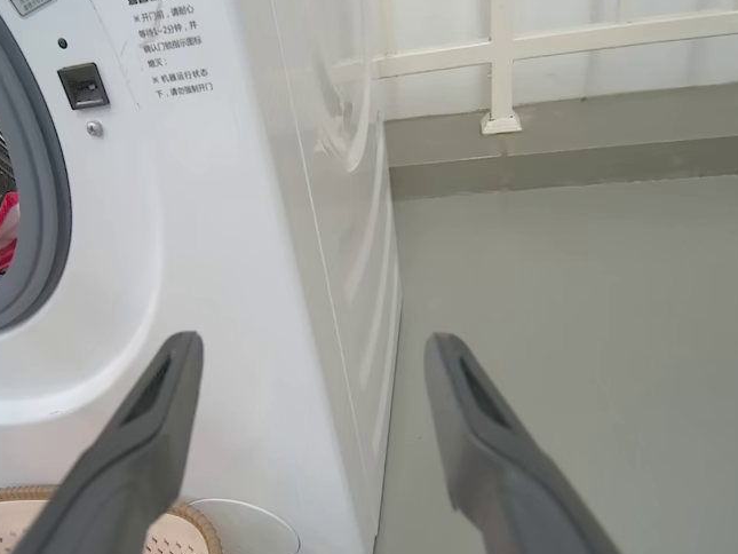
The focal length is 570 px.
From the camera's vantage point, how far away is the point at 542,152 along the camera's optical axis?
43.00 inches

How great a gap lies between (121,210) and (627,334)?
2.158 ft

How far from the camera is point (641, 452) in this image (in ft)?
1.999

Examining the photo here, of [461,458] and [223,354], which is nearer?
[461,458]

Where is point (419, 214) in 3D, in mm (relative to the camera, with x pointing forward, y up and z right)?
(1108, 117, 93)

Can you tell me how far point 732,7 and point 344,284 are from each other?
108.4cm

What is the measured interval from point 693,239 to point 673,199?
132mm

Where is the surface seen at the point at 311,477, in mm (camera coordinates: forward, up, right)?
(417, -152, -43)

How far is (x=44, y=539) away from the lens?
0.201ft

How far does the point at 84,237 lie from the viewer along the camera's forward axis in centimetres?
33.6

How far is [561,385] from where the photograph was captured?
27.60 inches

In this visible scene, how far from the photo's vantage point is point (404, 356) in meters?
0.768

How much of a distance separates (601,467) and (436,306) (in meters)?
0.328

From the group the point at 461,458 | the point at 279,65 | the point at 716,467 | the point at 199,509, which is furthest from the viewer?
the point at 716,467

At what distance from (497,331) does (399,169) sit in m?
0.445

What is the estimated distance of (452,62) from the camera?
1.153 metres

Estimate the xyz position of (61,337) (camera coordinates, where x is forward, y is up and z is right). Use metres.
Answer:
(0.388, -0.044, -0.226)

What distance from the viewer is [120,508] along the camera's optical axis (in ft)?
0.222

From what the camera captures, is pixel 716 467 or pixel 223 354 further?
pixel 716 467

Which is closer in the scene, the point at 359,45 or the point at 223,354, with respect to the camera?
the point at 223,354

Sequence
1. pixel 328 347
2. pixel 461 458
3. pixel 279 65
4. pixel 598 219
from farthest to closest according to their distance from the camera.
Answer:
pixel 598 219
pixel 328 347
pixel 279 65
pixel 461 458

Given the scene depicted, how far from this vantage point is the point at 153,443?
7.8cm

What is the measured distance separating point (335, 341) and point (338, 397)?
0.129ft
